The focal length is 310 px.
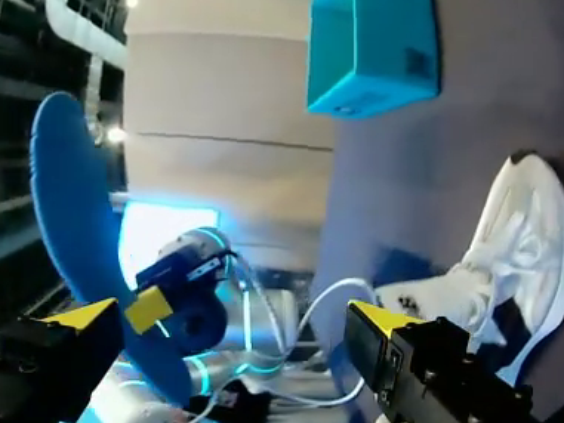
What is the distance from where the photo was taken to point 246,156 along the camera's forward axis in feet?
6.50

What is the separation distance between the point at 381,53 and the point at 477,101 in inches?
5.82

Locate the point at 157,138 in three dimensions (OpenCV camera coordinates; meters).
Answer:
(-0.804, -0.478, 1.877)

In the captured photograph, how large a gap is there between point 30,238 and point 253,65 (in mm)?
5561

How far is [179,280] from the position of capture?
0.30 m

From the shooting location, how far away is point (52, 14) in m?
3.61

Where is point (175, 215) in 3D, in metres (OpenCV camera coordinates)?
(-0.682, 0.028, 1.924)

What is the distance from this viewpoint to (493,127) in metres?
0.29

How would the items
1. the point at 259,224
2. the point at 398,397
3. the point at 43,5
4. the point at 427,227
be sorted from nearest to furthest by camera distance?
the point at 398,397, the point at 427,227, the point at 259,224, the point at 43,5

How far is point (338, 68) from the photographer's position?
729mm

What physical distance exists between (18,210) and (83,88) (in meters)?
3.06

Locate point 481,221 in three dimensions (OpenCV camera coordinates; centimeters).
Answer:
(18.6, 1.2, 24.6)

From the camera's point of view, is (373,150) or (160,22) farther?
(160,22)

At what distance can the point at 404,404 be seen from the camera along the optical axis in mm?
70

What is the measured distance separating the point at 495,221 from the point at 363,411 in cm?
47.5

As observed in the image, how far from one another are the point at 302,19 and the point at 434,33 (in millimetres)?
1578

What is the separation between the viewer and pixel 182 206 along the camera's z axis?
1942 mm

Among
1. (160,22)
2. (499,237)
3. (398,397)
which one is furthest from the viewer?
(160,22)

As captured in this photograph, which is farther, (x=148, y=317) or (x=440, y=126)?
(x=440, y=126)

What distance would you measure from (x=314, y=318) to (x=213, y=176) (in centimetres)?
131.5

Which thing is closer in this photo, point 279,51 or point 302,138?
point 279,51

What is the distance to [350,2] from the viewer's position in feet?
2.09

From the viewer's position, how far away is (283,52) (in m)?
1.71
